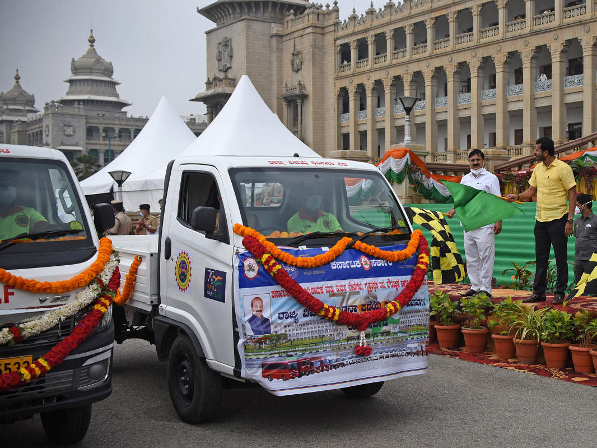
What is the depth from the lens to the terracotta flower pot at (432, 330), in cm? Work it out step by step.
Edge pixels: (432, 320), (432, 343)
Actual size parallel to the image plane ≈ 32.8 cm
Size in pixels = 343 − 320 = 23 px
Focal length ≈ 680 px
Depth = focal length × actual size / size in pixels = 680 × 32.8 / 23 = 969.7 cm
